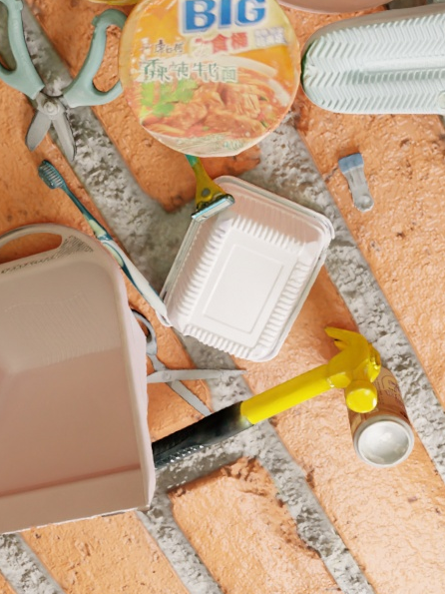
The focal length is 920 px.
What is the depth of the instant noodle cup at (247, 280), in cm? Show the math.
Edge pixels: (276, 194), (210, 347)
Actual size across the view ≈ 16.3 cm
Apparent size = √((276 - 210)² + (347 - 194)²) = 167 px
Depth = focal length · actual size / apparent size = 920 · 16.3 / 167 = 89.8 cm
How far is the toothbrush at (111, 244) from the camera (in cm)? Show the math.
Edge pixels: (39, 165), (170, 324)
Actual size across the view ≈ 20.1 cm
Apparent size = √((170 - 39)² + (324 - 165)²) = 206 px
Depth = focal length · actual size / apparent size = 920 · 20.1 / 206 = 89.8 cm
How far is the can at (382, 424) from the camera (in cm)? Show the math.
Edge pixels: (378, 374), (406, 458)
Actual size across the view ≈ 8.8 cm
Apparent size = √((406 - 378)² + (458 - 374)²) = 89 px
Depth = focal length · actual size / apparent size = 920 · 8.8 / 89 = 91.0 cm
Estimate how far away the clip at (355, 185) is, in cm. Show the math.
Edge pixels: (348, 155), (366, 211)
Actual size across the view ≈ 5.7 cm
Apparent size = √((366 - 348)² + (211 - 155)²) = 59 px
Depth = focal length · actual size / apparent size = 920 · 5.7 / 59 = 88.9 cm
